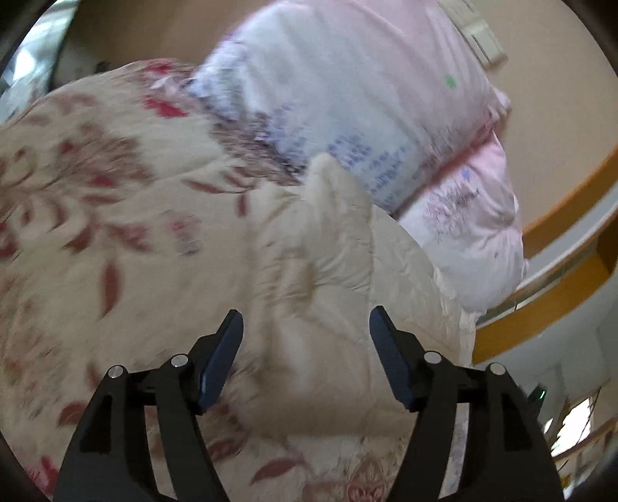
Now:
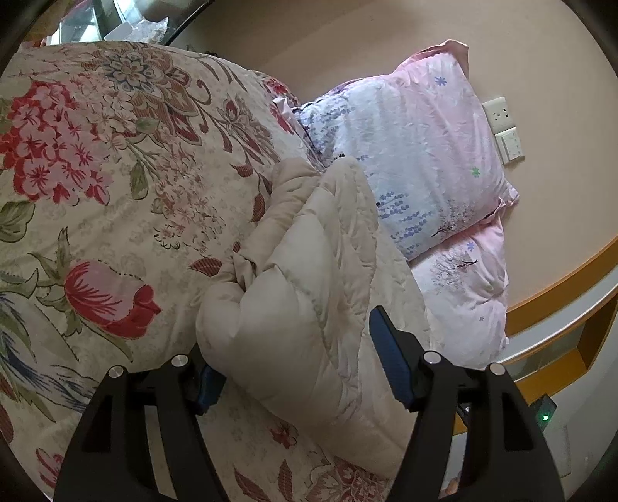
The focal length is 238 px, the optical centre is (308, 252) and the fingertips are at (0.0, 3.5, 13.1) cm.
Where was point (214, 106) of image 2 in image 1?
[40, 169]
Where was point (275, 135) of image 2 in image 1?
[146, 138]
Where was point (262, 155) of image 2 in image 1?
[119, 186]
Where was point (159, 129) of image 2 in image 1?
out of view
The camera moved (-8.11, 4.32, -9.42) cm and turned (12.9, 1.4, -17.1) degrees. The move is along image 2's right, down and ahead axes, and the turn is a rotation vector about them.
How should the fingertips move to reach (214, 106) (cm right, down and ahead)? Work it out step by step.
In image 1: (40, 169)
Lens distortion: too large to triangulate
Estimated depth ≈ 17.9 cm
Right of the camera ≈ -8.7 cm
Down from the camera ≈ -13.5 cm
From the fingertips = (right, down, depth) - fingertips = (-8.7, -13.5, 17.9) - (0.0, 3.5, 13.1) = (-8.7, -17.0, 4.8) cm
Between the fingers? no
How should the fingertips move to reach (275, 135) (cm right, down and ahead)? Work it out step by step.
In image 1: (146, 138)
Lens distortion: too large to triangulate
Estimated depth ≈ 28.1 cm
Right of the camera ≈ -4.3 cm
Down from the camera ≈ -15.1 cm
From the fingertips = (right, down, depth) - fingertips = (-4.3, -15.1, 28.1) - (0.0, 3.5, 13.1) = (-4.3, -18.6, 15.0) cm
Between the fingers? no
